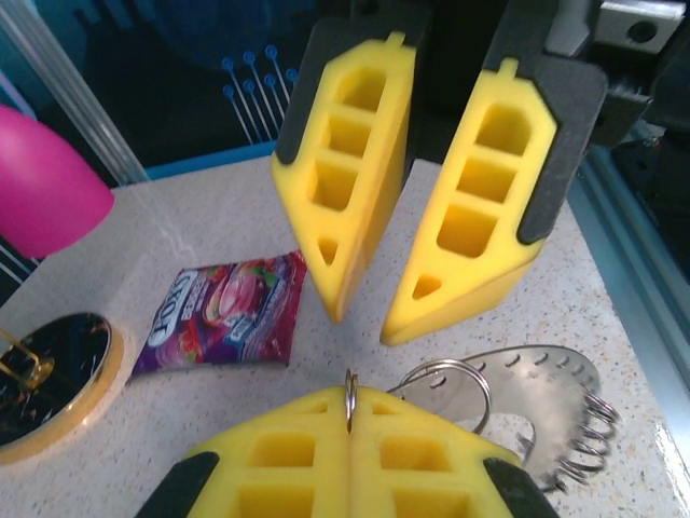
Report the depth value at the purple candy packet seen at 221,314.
Estimated at 379 millimeters.

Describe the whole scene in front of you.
Two pairs of yellow fingers with rectangular holes face each other over a speckled light countertop, and the lower pair is closed on a metal ring. A shiny purple and red packet lies on the left, near a rounded pink object and a dark disc with a gold-colored rim, while a flat, curved metal piece with rings along its edge lies on the right. Behind the table there is a dark background with metal framing and blue and white line graphics.

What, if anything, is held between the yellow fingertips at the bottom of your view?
A small metal ring is pinched between the yellow fingertips at the bottom.

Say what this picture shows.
Two pairs of yellow gripper fingers with black backing are over a speckled pale tabletop that has a colorful packet and some metal items on it.

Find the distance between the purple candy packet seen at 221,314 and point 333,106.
About 313 millimeters, straight-line.

